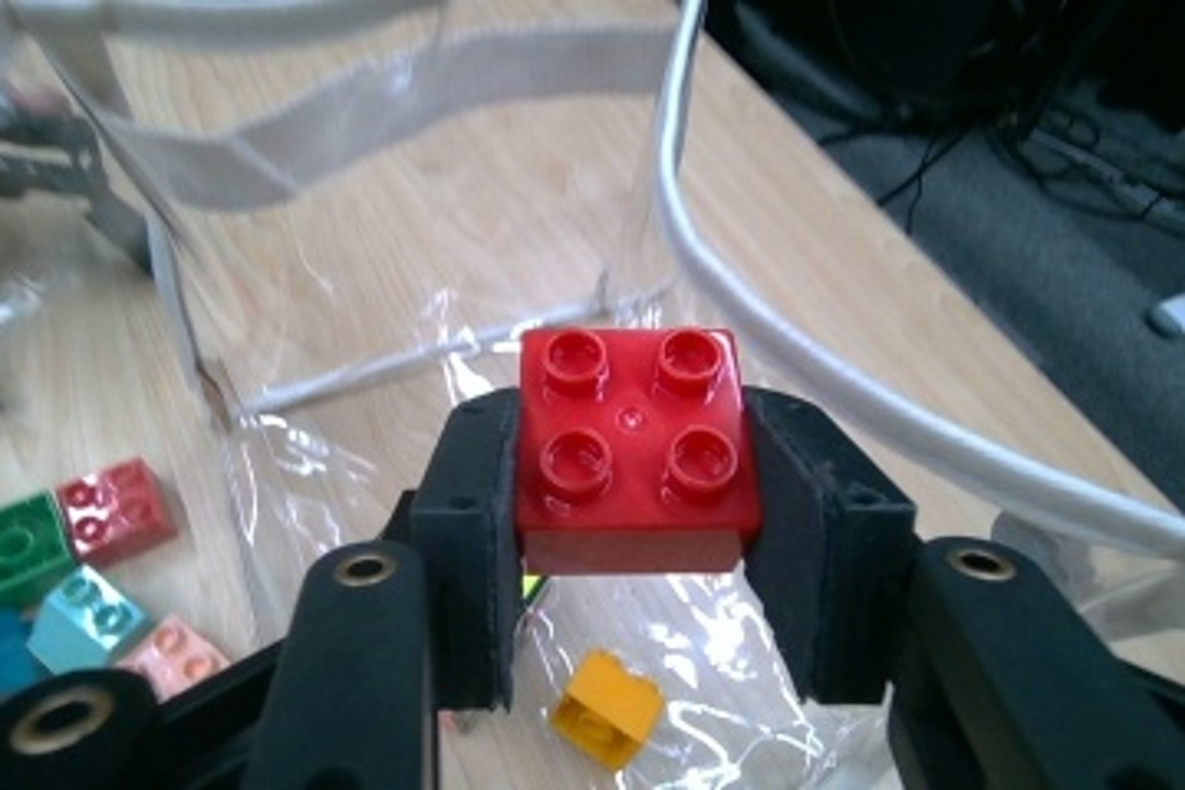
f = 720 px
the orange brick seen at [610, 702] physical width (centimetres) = 3.1
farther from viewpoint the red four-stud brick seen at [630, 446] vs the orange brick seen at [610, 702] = orange brick
